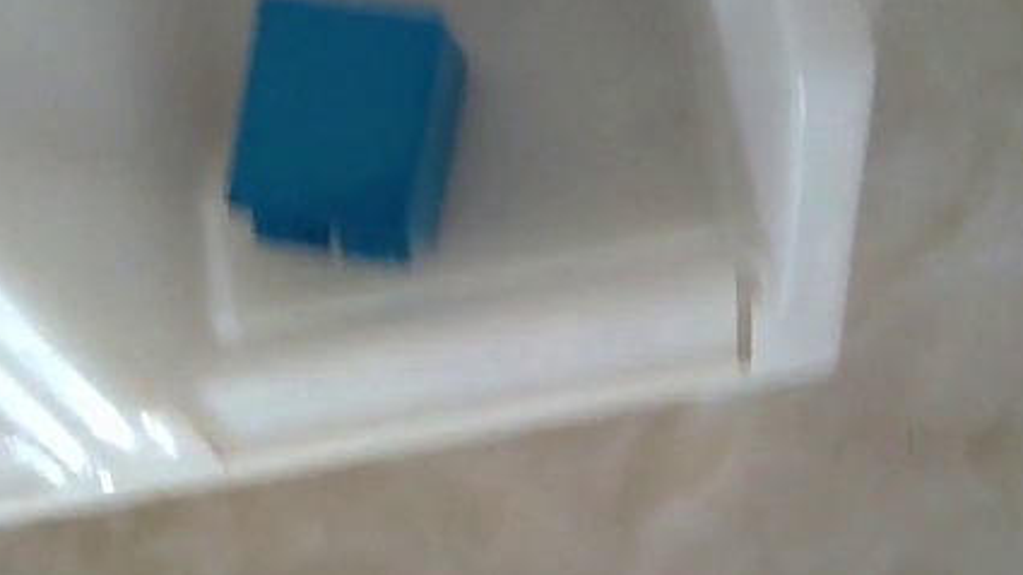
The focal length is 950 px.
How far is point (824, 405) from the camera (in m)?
0.187
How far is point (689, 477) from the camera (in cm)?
19.0
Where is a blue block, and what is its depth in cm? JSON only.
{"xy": [355, 90], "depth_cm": 15.8}
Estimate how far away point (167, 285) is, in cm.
16.7
